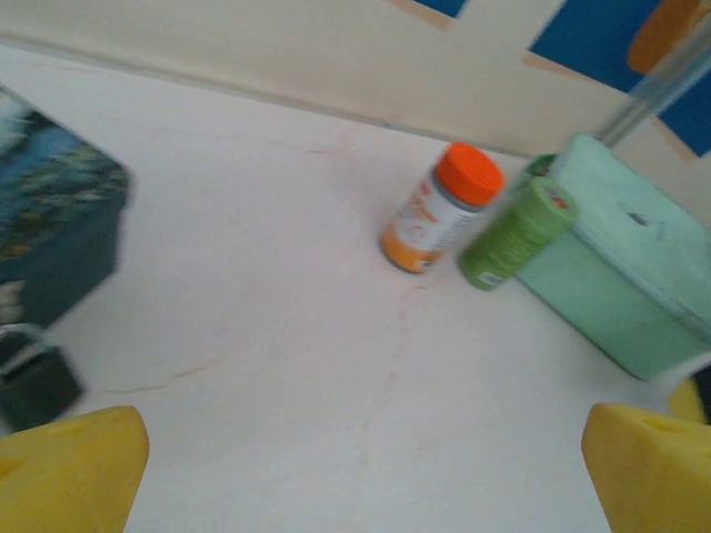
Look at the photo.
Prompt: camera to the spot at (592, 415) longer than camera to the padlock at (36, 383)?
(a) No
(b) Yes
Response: a

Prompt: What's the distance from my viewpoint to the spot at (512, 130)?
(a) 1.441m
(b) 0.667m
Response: b

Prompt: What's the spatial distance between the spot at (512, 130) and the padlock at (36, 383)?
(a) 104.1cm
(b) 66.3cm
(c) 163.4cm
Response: b

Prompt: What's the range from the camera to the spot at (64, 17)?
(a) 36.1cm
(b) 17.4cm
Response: a

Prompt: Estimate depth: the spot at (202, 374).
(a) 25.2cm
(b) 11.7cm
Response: a

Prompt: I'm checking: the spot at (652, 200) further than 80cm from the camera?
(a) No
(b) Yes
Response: a

